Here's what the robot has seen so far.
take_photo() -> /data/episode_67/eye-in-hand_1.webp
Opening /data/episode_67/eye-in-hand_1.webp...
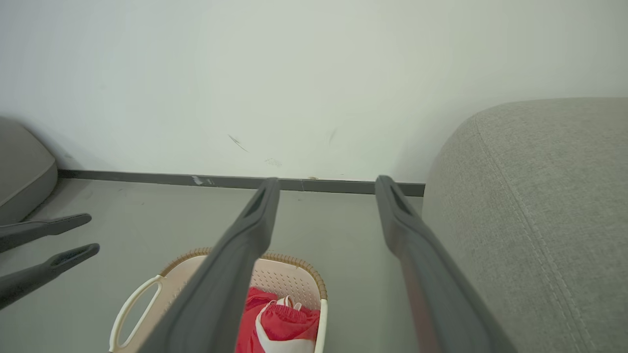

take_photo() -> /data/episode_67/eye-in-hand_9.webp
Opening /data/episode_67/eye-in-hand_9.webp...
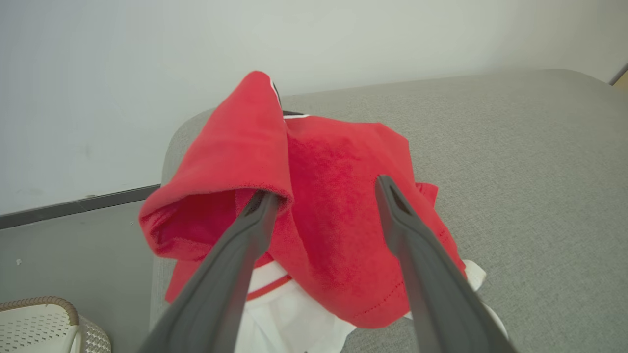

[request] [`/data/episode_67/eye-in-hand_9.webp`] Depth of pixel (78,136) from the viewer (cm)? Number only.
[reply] 49.5
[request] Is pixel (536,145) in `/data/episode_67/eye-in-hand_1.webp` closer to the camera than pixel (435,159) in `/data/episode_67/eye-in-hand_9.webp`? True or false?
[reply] True
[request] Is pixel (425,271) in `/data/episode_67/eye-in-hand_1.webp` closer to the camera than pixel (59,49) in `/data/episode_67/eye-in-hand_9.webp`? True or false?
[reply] True
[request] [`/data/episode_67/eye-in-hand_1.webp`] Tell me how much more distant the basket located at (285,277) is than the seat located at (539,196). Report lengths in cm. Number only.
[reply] 22.3
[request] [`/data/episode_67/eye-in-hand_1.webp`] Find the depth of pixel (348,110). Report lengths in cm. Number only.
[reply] 49.5
